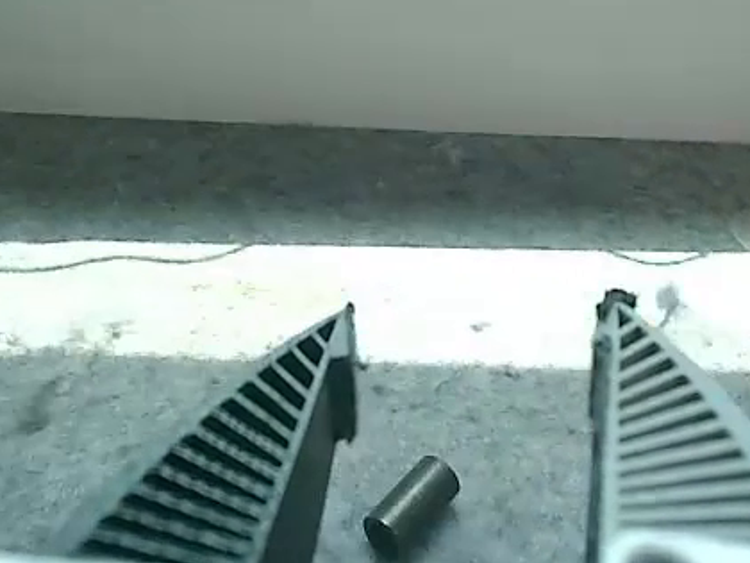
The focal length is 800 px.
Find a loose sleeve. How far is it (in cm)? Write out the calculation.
Location: (415, 504)
Edge pixels: (374, 548), (452, 470)
Size in pixels = sqrt((452 - 374)^2 + (548 - 470)^2) = 110 px
Actual size ≈ 3.7 cm
Depth = focal length * actual size / size in pixels = 800 * 3.7 / 110 = 26.9 cm
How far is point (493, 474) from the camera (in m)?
0.31
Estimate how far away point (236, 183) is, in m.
0.44
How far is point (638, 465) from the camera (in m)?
0.09
